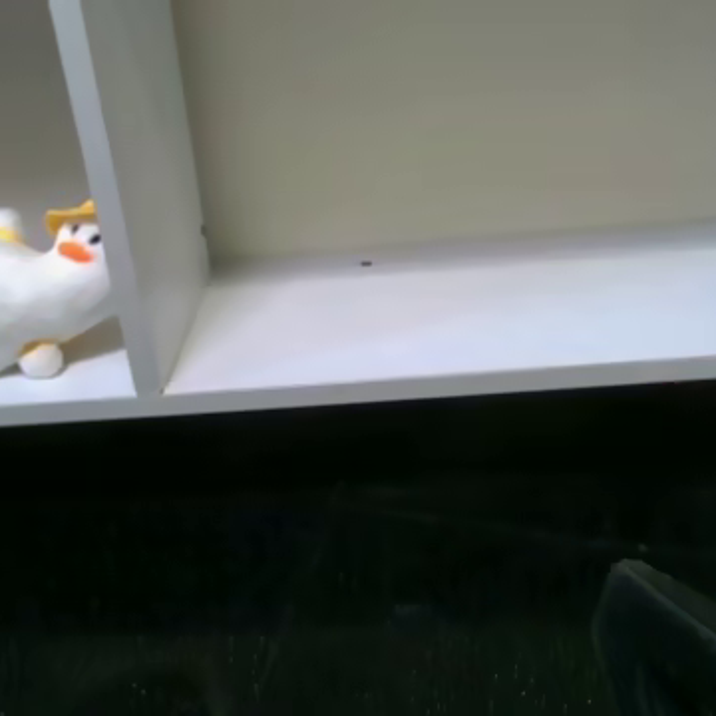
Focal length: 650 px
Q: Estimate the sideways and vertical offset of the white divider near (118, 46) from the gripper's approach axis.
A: Left 8 centimetres, up 6 centimetres.
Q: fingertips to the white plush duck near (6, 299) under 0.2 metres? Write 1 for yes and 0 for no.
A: 0
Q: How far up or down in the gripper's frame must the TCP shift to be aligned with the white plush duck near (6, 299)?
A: Down 5 centimetres.
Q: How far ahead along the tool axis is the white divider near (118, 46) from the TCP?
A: 25 centimetres.
